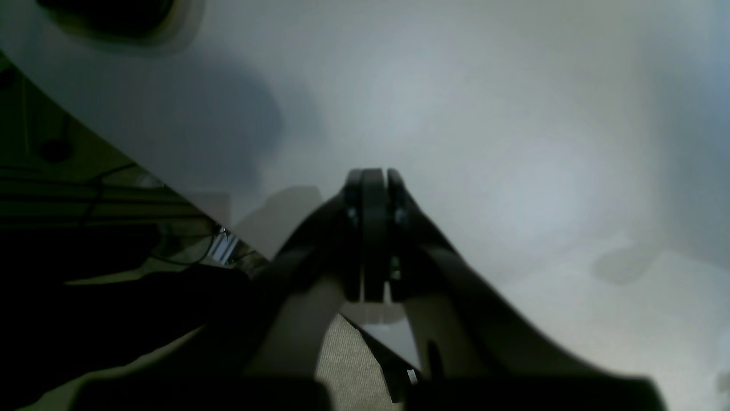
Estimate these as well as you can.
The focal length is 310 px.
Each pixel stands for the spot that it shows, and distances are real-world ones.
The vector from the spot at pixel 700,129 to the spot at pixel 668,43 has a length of 5.1 centimetres.
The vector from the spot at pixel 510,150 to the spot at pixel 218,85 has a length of 18.1 centimetres.
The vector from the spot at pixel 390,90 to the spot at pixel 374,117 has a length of 1.9 centimetres.
